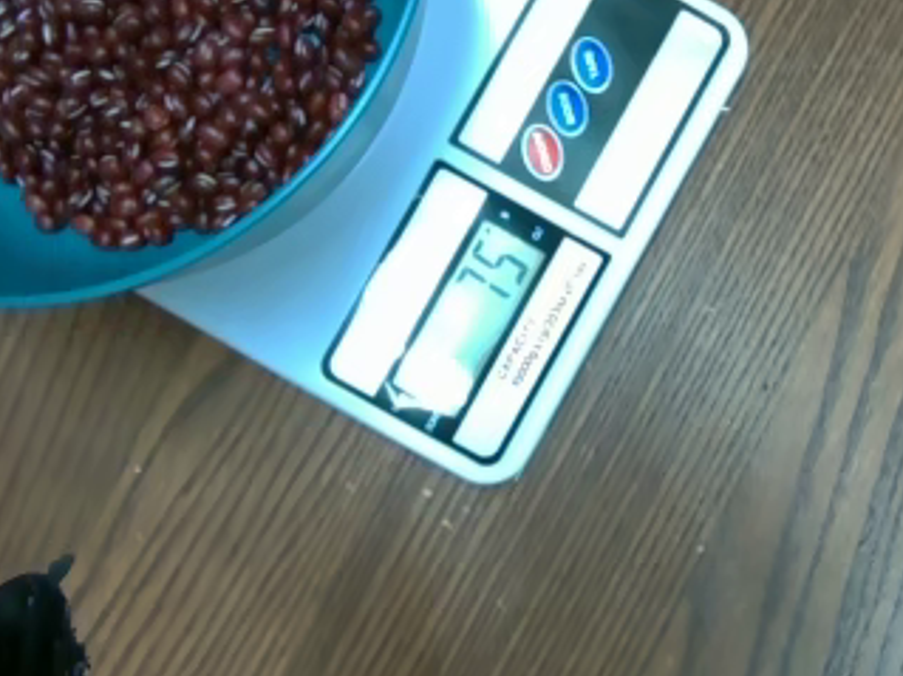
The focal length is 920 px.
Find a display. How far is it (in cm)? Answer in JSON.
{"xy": [482, 292], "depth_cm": 25.6}
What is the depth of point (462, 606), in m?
0.26
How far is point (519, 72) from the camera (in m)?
0.26
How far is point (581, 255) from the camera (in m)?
0.26
